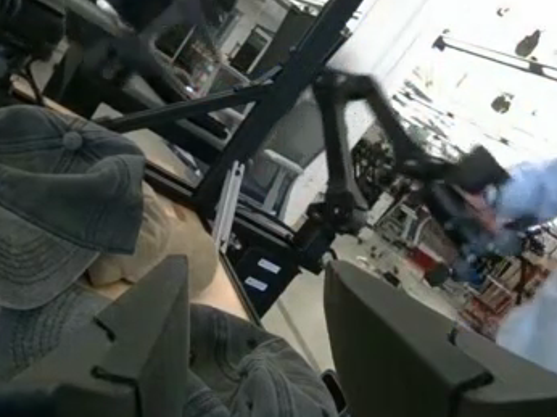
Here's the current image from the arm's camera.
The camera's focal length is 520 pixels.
Prompt: Which way should the dark hat at <21, 203> be pushed to move it toward the nearest side edge of the photo, right or left?
Response: left

Prompt: In a left-right flipped copy of this image, is the gripper to the right or left of the dark hat at <21, 203>?
Response: left

